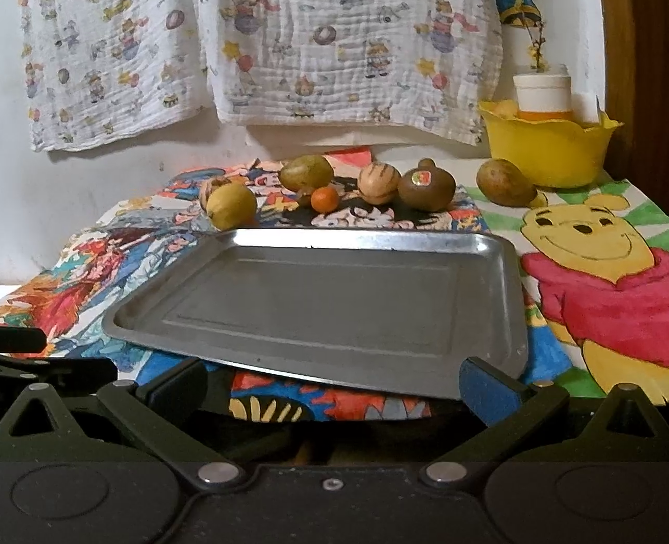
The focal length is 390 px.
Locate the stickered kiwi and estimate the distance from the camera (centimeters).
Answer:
[426,189], 41.1 centimeters

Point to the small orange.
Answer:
(325,198)

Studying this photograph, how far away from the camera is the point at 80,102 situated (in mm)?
632

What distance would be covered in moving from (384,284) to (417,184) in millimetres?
161

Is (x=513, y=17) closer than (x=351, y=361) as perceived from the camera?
No

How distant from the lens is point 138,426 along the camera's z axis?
0.07 meters

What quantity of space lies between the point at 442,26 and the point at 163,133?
538 mm

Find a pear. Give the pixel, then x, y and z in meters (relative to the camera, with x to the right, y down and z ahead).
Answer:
(503, 181), at (0.194, -0.103, 0.410)

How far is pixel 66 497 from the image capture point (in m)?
0.04

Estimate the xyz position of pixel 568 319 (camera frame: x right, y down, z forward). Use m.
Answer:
(0.164, 0.034, 0.237)

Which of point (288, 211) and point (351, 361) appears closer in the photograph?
point (351, 361)

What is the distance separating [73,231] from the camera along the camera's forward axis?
81.8 centimetres

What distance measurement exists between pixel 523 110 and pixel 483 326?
36.6cm

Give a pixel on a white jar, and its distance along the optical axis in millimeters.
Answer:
[542,98], 415 millimeters

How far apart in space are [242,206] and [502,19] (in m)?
0.50

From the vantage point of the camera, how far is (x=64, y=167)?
2.396ft

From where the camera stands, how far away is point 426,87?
0.54 m

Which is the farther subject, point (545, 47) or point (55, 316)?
point (545, 47)

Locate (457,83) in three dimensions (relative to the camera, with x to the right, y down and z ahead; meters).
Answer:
(0.191, -0.291, 0.530)

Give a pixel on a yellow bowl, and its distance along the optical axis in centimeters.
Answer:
(548, 150), 41.2 centimeters

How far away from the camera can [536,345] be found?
0.19 metres

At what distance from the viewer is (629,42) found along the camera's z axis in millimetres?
353
